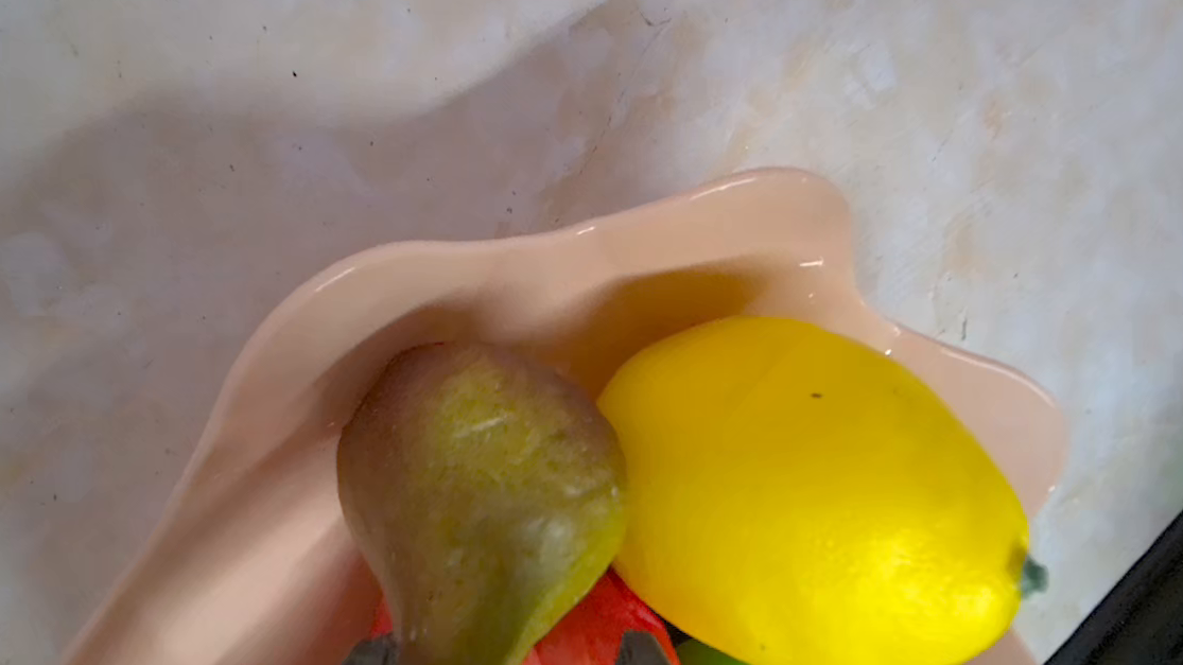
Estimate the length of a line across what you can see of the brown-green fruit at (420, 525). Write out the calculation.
Physical size ≈ 4.5 cm
Edge pixels: (338, 462), (552, 626)
Apparent size = √((552 − 338)² + (626 − 462)²) = 270 px
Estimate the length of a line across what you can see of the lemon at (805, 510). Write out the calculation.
Physical size ≈ 5.8 cm
Edge pixels: (742, 659), (874, 351)
Apparent size = √((874 − 742)² + (659 − 351)²) = 335 px
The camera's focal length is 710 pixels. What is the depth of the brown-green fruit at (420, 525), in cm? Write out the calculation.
Depth = focal length × physical size / apparent size = 710 × 4.5 / 270 = 11.8 cm
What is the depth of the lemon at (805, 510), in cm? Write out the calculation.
Depth = focal length × physical size / apparent size = 710 × 5.8 / 335 = 12.3 cm
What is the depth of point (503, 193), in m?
0.20
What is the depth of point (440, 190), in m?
0.19
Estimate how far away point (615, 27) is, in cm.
20.5
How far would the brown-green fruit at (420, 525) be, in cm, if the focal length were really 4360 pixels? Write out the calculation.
Depth = focal length × physical size / apparent size = 4360 × 4.5 / 270 = 72.7 cm
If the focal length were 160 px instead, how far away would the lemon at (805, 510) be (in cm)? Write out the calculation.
Depth = focal length × physical size / apparent size = 160 × 5.8 / 335 = 2.8 cm
